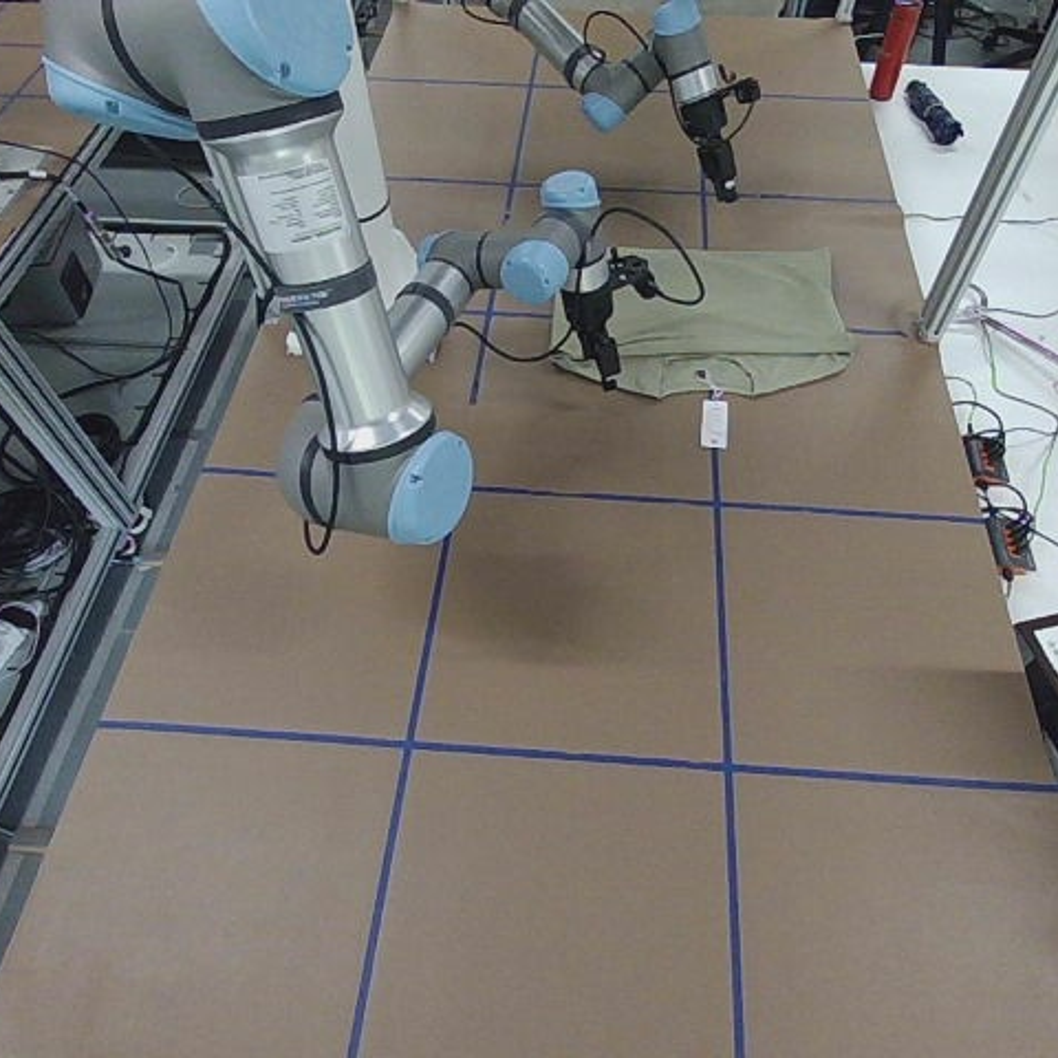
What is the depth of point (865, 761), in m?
1.011
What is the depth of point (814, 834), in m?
0.959
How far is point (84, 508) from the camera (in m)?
2.021
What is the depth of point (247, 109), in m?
0.601
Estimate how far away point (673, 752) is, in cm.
101.6
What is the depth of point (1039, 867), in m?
0.939
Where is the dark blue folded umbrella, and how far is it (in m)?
(924, 102), 2.043 m
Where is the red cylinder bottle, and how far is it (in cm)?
(900, 34), 197.9 cm
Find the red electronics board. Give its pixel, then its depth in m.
(984, 452), 1.375 m
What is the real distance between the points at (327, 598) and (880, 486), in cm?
84.7
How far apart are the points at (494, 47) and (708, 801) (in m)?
1.899
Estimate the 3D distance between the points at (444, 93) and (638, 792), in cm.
167.6
